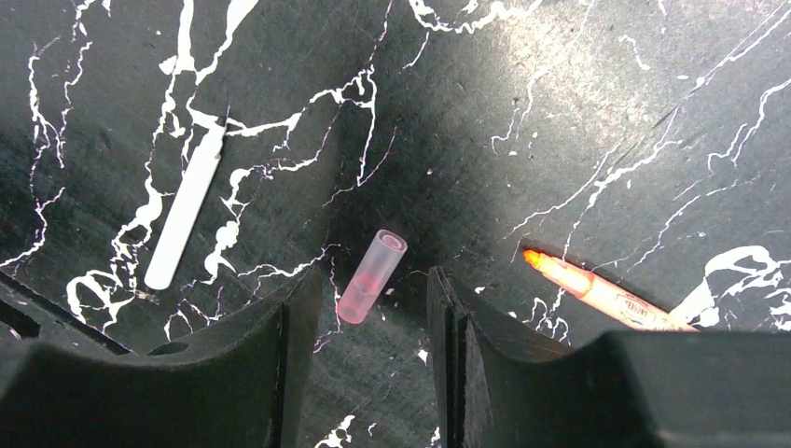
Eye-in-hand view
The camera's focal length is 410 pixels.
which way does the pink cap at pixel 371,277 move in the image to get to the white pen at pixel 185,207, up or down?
up
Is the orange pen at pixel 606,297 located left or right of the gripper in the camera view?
right
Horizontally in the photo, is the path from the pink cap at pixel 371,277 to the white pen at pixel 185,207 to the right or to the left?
left
